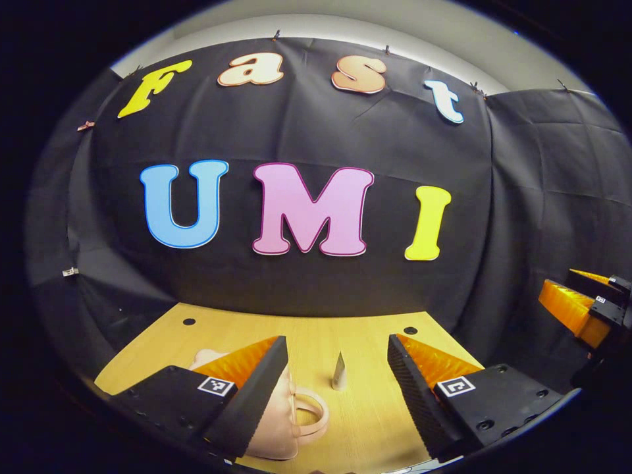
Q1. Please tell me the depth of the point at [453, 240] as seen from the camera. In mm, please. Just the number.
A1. 675

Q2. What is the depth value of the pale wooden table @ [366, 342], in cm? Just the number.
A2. 60.5

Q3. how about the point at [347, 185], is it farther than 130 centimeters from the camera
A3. no

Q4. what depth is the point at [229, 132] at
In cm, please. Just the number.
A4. 56.3

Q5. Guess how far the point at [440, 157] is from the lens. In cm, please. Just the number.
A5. 62.2

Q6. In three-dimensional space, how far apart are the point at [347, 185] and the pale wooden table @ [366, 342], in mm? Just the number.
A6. 583

